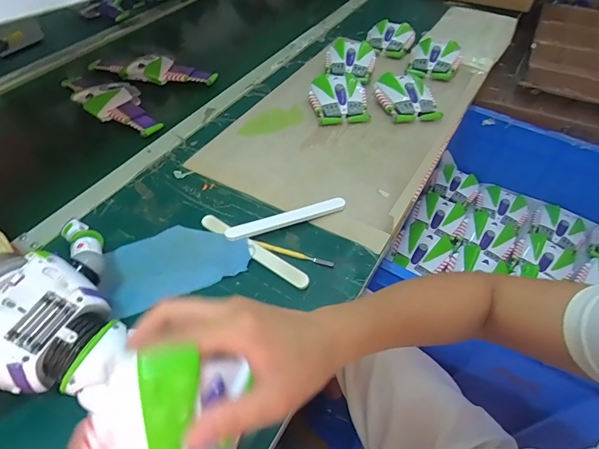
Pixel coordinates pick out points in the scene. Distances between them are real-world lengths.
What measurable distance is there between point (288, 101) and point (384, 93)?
0.627 ft

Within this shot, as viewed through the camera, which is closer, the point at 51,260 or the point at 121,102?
the point at 51,260

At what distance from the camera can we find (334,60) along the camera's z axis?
772mm

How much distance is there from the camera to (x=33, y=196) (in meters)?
1.191

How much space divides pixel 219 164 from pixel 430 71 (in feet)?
1.566

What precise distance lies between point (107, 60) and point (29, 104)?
9.57 inches

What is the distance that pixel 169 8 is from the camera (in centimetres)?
104.1

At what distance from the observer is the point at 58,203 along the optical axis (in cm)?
123.4

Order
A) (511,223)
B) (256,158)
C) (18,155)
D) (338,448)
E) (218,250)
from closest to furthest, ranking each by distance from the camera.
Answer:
(218,250) → (256,158) → (511,223) → (338,448) → (18,155)

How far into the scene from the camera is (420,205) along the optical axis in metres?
0.809

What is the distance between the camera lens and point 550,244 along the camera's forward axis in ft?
2.391

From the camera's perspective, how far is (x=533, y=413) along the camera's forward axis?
583 millimetres

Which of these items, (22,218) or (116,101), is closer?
(116,101)

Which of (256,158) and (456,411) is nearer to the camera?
(456,411)

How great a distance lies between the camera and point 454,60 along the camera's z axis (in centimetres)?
76.4

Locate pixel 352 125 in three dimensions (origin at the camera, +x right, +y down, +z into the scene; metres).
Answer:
(0.094, -0.177, 0.671)

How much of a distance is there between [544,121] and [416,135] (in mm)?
463

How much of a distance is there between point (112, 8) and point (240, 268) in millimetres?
890

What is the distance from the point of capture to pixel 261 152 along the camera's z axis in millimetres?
616

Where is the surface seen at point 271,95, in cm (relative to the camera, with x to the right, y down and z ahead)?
(-5.5, -25.0, 72.7)

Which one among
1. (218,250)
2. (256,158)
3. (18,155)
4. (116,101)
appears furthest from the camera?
(18,155)

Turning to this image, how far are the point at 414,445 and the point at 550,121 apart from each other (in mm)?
809

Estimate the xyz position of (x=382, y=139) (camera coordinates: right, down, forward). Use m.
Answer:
(0.138, -0.140, 0.619)
